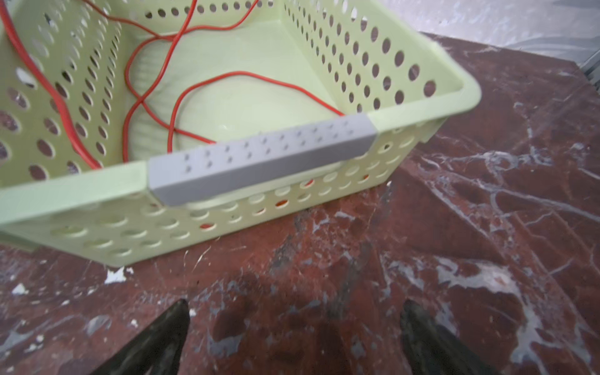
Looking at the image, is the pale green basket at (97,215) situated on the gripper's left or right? left
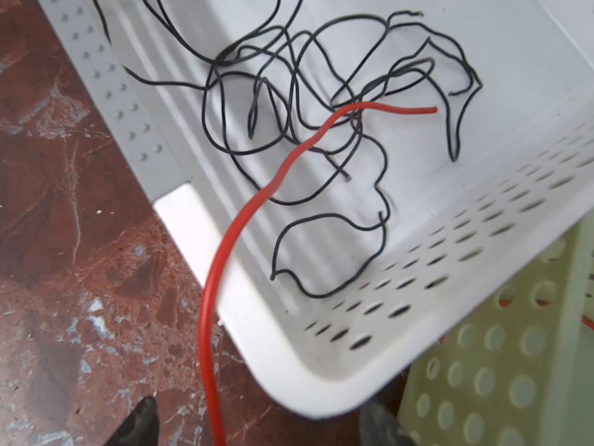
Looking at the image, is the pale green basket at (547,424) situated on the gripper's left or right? right
